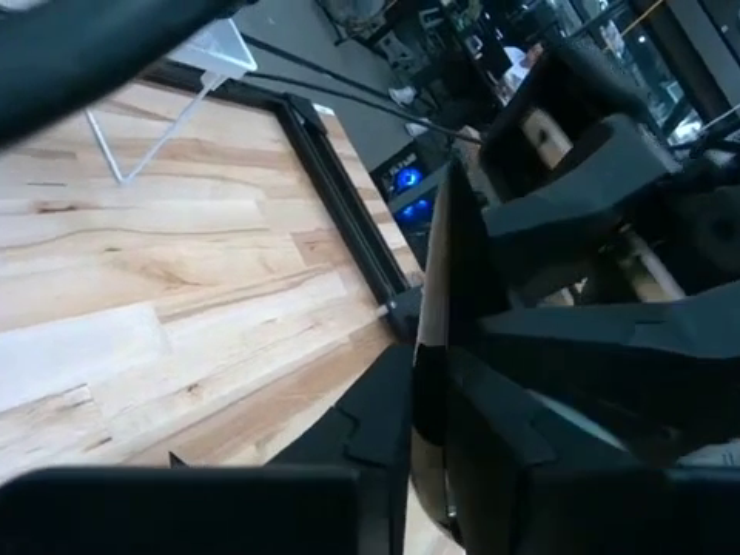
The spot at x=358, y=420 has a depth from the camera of 7.0 centimeters.
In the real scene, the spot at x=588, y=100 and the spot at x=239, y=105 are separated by 55.2 centimeters, point to point.
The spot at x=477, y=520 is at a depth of 7.6 centimeters.
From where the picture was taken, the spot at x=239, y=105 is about 64.2 centimeters away.
